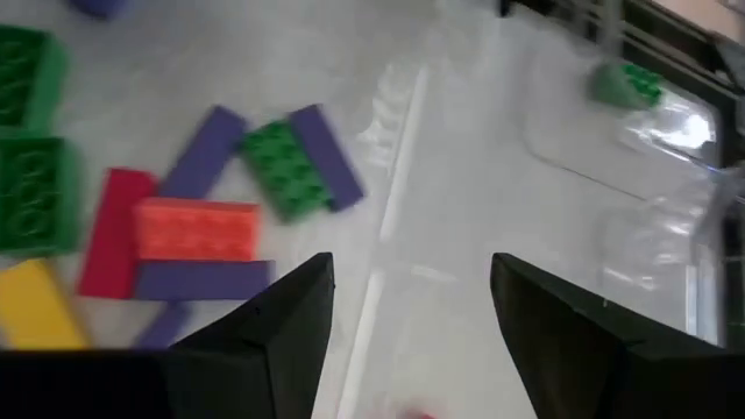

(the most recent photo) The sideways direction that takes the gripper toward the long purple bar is left.
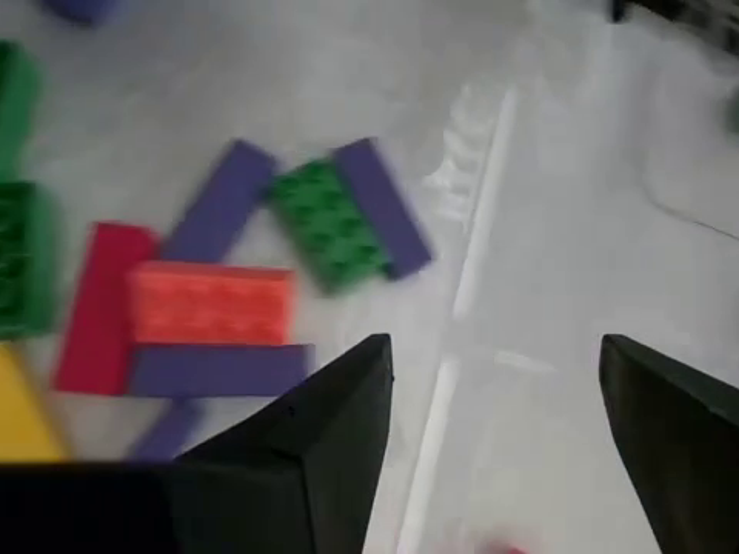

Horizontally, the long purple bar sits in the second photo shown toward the left.
